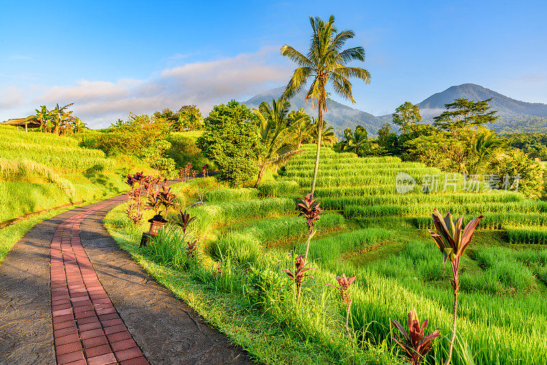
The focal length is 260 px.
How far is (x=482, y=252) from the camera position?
29.8ft

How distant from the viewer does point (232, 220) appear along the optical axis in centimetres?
1120

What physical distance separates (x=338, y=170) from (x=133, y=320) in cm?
1948

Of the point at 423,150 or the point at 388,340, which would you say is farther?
the point at 423,150

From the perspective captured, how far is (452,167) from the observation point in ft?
88.3

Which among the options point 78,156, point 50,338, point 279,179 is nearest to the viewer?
point 50,338

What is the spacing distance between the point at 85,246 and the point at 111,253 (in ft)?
2.83

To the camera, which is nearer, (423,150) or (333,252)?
(333,252)

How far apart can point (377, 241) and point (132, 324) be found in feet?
31.7

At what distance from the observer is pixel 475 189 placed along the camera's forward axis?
60.5 ft

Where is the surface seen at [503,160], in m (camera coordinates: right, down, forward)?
(23.17, -2.17, 26.03)

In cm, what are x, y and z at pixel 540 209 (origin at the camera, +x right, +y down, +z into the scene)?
(1486, 150, 1439)

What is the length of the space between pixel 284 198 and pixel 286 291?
37.1ft

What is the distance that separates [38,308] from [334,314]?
3.32 metres

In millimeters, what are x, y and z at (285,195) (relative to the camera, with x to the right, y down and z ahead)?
(770, 858, 16625)

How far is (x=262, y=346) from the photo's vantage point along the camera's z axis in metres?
2.28

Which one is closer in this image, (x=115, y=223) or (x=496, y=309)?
(x=496, y=309)

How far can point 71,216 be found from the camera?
26.5 ft

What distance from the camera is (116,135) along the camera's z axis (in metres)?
20.7

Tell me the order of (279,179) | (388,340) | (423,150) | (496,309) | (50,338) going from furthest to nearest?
1. (423,150)
2. (279,179)
3. (496,309)
4. (388,340)
5. (50,338)

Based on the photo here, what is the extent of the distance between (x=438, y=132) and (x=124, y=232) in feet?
122

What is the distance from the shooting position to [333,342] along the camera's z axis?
2.34m

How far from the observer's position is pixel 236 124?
662 inches
